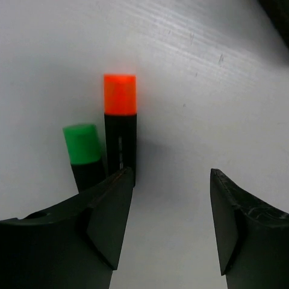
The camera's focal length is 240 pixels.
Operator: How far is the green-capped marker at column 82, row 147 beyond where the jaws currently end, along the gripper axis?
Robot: 4.6 cm.
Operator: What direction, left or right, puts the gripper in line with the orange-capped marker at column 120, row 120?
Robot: Left.
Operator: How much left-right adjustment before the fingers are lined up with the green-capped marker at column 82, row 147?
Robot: 7.8 cm left.
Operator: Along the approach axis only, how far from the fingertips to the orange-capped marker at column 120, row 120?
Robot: 6.1 cm.
